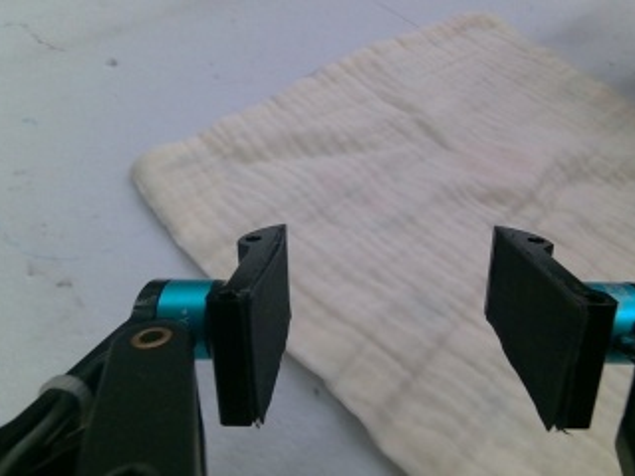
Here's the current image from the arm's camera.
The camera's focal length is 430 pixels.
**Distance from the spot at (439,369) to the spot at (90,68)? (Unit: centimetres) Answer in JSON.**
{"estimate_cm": 24.4}

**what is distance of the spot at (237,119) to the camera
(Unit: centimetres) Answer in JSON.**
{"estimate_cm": 23.7}

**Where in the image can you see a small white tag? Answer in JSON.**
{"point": null}

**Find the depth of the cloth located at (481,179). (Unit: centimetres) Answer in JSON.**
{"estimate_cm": 22.7}

